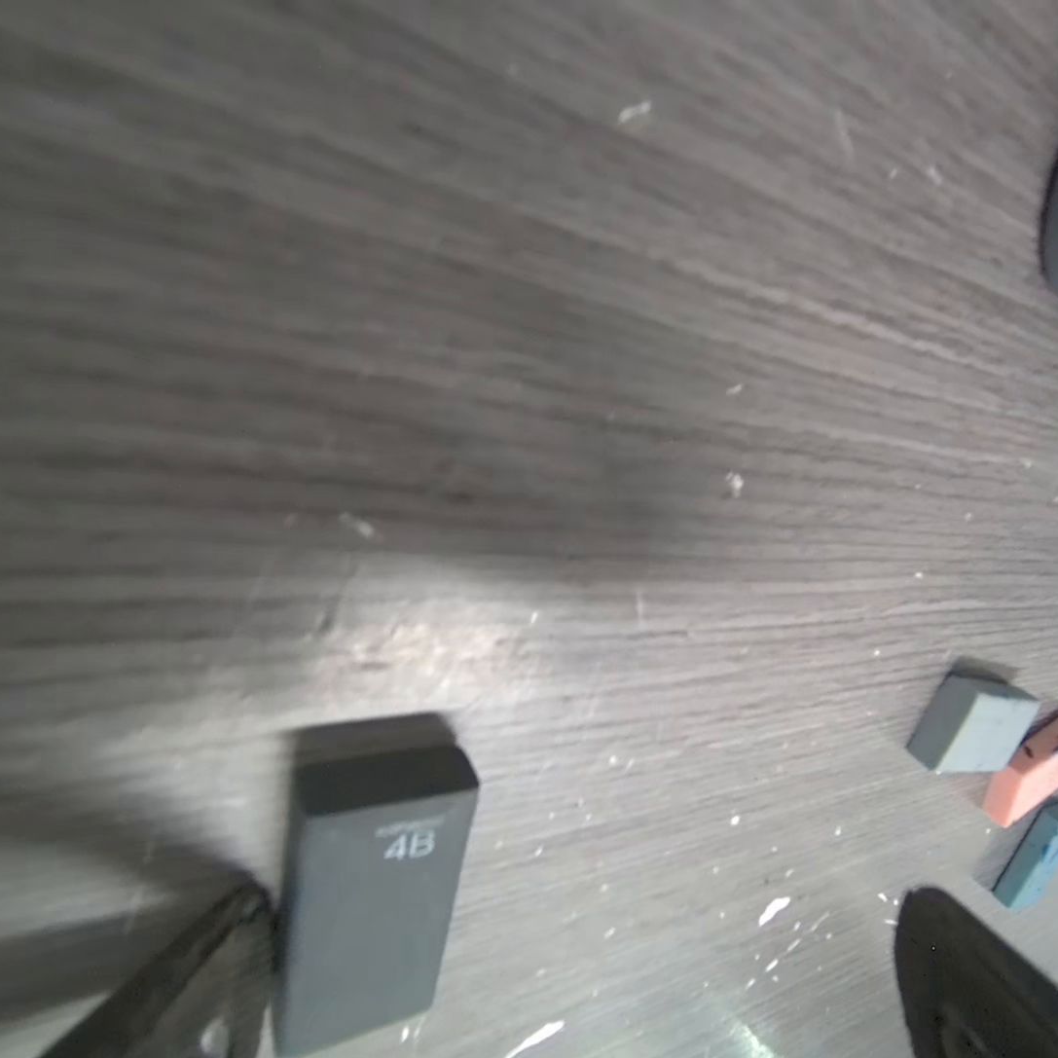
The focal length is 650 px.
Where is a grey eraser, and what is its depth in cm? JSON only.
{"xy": [383, 813], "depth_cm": 8.9}
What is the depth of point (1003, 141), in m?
0.109
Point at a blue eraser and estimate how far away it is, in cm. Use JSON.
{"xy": [1051, 837], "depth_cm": 27.5}
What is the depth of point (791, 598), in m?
0.130
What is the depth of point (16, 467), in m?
0.062
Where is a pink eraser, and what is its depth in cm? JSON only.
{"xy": [1051, 751], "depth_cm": 22.8}
